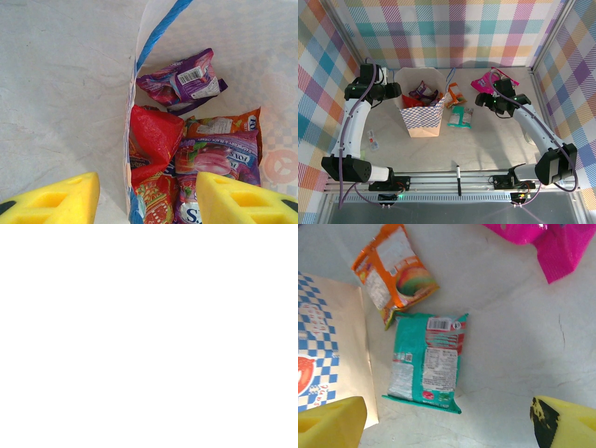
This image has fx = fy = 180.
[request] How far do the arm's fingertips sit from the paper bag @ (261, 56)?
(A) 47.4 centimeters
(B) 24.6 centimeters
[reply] B
